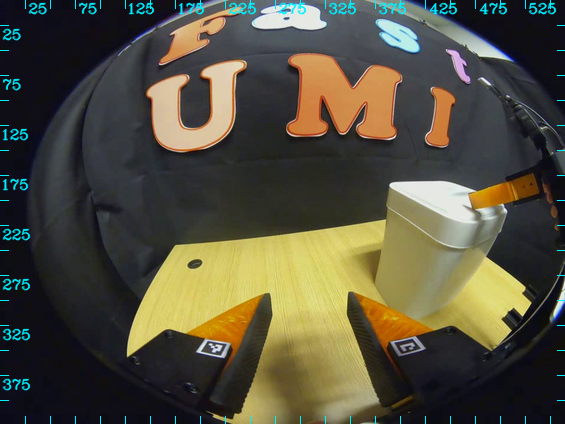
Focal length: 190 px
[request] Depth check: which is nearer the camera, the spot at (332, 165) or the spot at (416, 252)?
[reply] The spot at (416, 252).
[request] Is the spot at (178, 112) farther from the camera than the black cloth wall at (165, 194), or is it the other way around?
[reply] The black cloth wall at (165, 194).
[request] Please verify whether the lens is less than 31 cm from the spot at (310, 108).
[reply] No.
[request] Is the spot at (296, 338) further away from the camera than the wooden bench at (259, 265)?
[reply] No.
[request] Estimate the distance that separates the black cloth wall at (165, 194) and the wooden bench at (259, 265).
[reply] Around 38.2 cm.
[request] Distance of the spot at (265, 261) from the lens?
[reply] Around 56.4 cm.
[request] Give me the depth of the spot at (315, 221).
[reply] Around 63.8 cm.
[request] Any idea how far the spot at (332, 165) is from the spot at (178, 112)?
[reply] Around 47.7 cm.
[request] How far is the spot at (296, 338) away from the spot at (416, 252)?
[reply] Around 30.2 cm.
